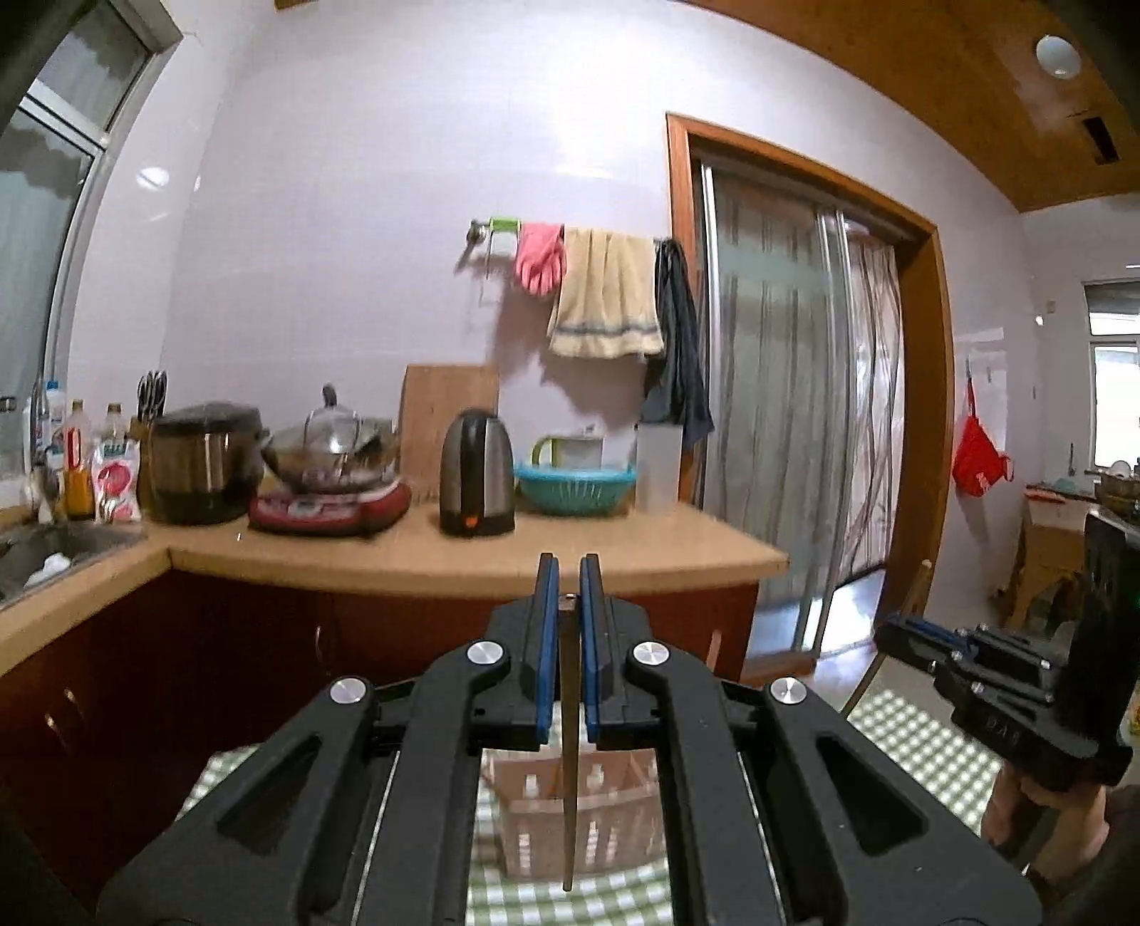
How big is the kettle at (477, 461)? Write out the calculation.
Real span ≈ 23.1 cm
Edge pixels: (477, 408), (477, 536)
Apparent span = 536 - 408 = 128 px
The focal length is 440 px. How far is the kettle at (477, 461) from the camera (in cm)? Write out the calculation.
Distance from the camera = focal length * real span / apparent span = 440 * 23.1 / 128 = 79.4 cm
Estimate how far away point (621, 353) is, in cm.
110.3
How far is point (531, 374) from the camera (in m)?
1.181
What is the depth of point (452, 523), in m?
0.790
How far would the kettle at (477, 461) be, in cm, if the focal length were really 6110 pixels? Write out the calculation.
Distance from the camera = focal length * real span / apparent span = 6110 * 23.1 / 128 = 1102.7 cm
